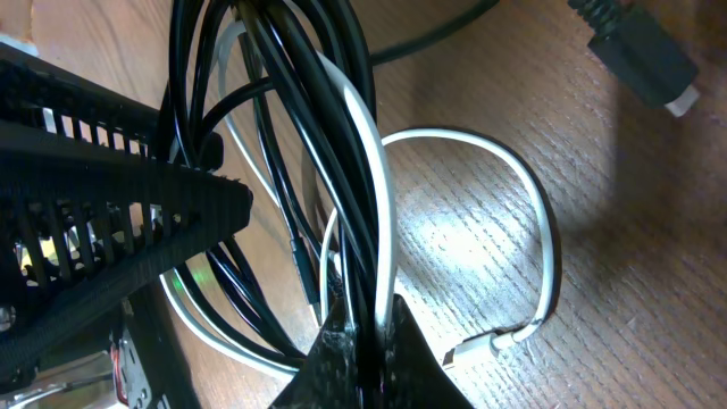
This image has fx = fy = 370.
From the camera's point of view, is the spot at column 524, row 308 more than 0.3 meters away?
Nope.
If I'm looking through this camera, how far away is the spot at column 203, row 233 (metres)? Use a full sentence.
Seen from the camera, the spot at column 203, row 233 lies at a depth of 0.110 meters.
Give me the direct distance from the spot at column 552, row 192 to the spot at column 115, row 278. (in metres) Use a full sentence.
distance from the spot at column 552, row 192 to the spot at column 115, row 278 is roughly 0.127 meters
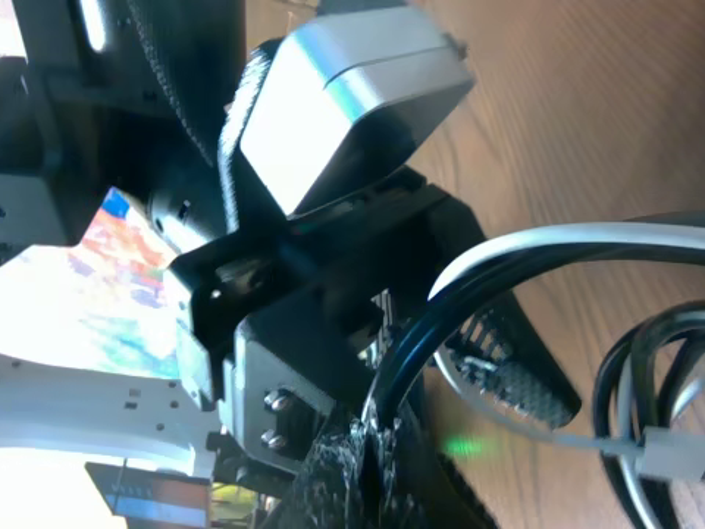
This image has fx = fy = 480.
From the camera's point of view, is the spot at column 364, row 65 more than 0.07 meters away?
Yep.
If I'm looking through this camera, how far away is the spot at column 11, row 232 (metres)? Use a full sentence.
Seen from the camera, the spot at column 11, row 232 lies at a depth of 0.185 meters.
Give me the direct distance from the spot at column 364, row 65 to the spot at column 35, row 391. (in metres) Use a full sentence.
distance from the spot at column 364, row 65 to the spot at column 35, row 391 is roughly 0.360 meters
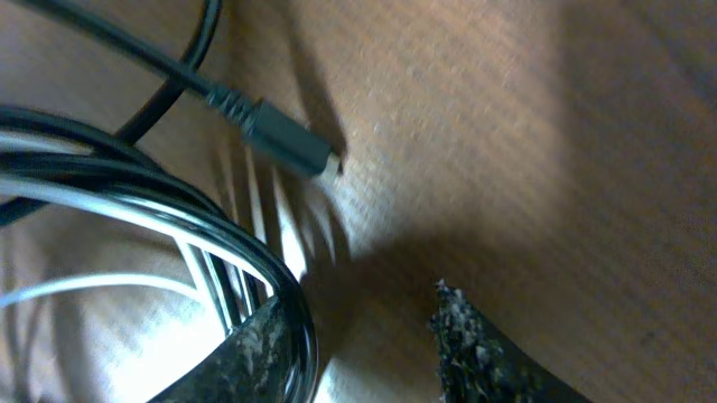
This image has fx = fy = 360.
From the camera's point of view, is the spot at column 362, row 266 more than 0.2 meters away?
Nope.
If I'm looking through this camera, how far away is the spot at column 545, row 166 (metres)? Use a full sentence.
Seen from the camera, the spot at column 545, row 166 lies at a depth of 0.090 meters.
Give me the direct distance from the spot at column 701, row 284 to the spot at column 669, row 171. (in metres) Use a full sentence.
distance from the spot at column 701, row 284 to the spot at column 669, row 171 is roughly 0.028 meters
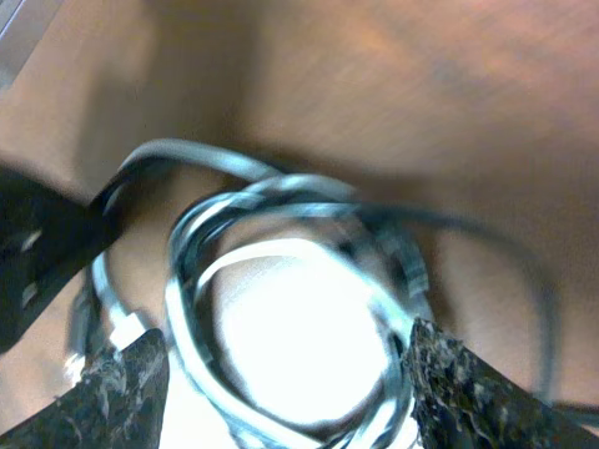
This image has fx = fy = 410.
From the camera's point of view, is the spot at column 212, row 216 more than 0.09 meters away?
Yep.
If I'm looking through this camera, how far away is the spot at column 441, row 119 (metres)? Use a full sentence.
Seen from the camera, the spot at column 441, row 119 lies at a depth of 0.146 meters.
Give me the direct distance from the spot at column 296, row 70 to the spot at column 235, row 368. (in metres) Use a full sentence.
distance from the spot at column 296, row 70 to the spot at column 235, row 368 is roughly 0.127 meters
